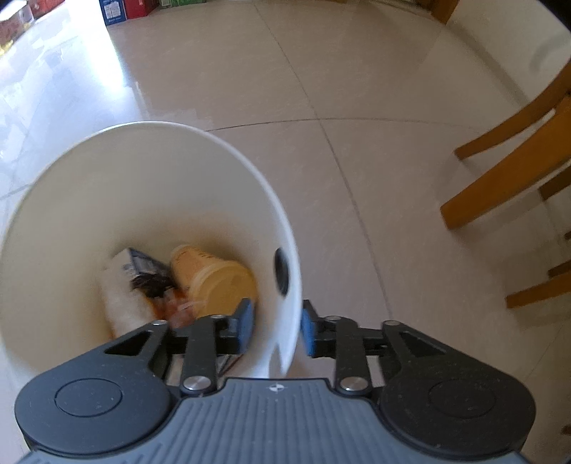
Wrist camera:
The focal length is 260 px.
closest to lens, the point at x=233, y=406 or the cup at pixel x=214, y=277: the point at x=233, y=406
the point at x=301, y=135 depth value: 19.7 in
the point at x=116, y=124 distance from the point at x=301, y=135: 16.3 in
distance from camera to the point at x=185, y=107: 19.5 in
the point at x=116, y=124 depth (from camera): 18.2 in
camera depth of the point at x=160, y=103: 19.4 in
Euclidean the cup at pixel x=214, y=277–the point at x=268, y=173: 10.3 in
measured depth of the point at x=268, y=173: 18.1 in
